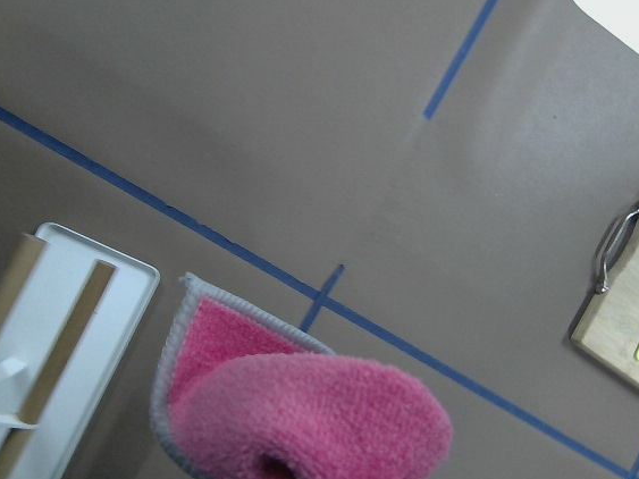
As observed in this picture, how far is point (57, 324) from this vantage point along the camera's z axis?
0.453m

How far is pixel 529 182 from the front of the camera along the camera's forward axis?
548 millimetres

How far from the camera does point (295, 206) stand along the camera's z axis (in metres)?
0.498

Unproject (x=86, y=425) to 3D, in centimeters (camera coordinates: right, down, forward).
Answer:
(-20.3, 16.2, 45.6)

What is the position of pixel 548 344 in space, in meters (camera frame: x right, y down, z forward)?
(0.239, 0.110, 0.548)

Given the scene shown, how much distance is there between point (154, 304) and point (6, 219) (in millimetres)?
142

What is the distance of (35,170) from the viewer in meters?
0.454

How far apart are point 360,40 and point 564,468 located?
487mm

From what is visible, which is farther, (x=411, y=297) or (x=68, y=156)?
(x=411, y=297)

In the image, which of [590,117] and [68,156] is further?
[590,117]

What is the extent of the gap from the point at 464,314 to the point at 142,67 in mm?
384

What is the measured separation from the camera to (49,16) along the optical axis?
18.08 inches

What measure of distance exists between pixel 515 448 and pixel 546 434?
1.48 inches

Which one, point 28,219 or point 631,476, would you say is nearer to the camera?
point 28,219

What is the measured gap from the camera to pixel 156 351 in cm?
47.1

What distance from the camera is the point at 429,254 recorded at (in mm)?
524

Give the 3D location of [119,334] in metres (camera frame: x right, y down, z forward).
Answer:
(-0.176, 0.083, 0.463)

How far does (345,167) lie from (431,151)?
9.0 cm

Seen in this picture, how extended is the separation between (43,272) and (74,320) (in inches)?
4.83

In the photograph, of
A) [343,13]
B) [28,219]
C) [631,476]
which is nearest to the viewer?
[28,219]

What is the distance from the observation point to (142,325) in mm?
469

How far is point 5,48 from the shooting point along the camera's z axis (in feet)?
1.481

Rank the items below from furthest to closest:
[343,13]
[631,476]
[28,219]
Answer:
[631,476]
[343,13]
[28,219]
